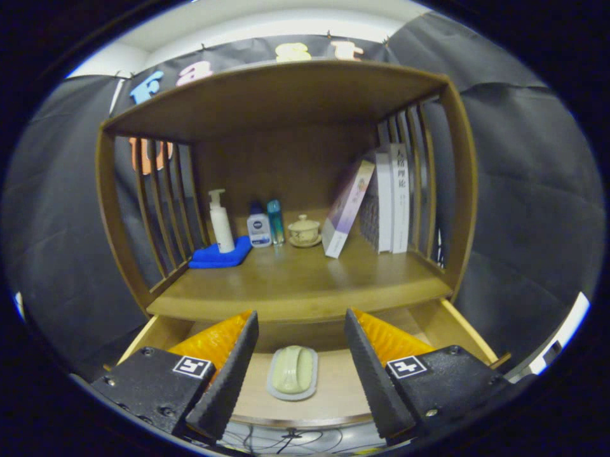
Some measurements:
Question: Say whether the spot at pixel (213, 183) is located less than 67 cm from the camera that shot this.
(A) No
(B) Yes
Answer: (B) Yes

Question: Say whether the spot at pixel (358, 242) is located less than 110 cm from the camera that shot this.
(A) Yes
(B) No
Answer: (A) Yes

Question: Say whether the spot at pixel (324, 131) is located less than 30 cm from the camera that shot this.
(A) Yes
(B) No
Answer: (B) No

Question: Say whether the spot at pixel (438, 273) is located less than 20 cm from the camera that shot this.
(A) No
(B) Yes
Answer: (A) No

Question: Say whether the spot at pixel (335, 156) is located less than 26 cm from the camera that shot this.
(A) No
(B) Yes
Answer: (A) No

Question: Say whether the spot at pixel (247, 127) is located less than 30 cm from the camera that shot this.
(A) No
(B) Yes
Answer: (A) No

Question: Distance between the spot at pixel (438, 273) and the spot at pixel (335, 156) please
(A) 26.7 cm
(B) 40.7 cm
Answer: (B) 40.7 cm

